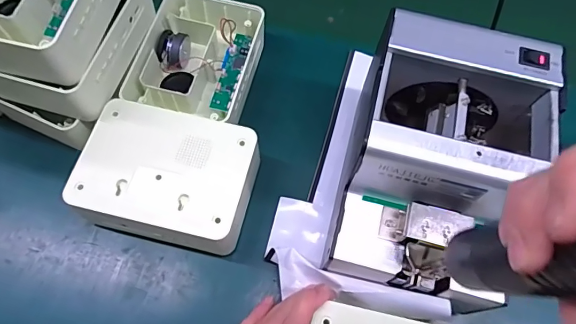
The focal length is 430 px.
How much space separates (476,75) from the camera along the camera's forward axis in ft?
1.003

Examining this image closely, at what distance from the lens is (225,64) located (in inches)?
16.83

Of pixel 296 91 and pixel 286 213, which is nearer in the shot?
pixel 286 213

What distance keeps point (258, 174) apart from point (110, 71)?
6.31 inches

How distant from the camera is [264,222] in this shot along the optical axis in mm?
387

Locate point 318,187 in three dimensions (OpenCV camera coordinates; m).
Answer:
(0.029, 0.025, 0.408)

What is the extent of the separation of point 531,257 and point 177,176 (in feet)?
0.882

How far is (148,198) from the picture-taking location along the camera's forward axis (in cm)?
34.0

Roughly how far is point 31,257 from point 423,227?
327mm

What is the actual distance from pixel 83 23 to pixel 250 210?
20.4 centimetres

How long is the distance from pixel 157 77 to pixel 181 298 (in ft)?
0.716

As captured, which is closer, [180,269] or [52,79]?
[52,79]

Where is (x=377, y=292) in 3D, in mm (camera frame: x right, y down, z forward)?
(69, 100, 326)

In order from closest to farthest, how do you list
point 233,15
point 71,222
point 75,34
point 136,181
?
point 75,34
point 136,181
point 71,222
point 233,15

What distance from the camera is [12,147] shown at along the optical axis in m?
0.428

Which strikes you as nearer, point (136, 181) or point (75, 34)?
point (75, 34)

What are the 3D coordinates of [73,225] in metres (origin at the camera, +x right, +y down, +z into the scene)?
(-0.192, 0.057, 0.381)

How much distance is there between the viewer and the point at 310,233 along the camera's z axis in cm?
39.6

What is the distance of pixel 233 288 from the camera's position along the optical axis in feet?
1.229

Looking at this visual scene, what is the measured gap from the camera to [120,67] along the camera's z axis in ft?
1.256

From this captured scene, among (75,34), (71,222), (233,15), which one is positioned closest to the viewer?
(75,34)

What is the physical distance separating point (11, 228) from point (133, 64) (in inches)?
7.25

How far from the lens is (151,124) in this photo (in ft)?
1.199
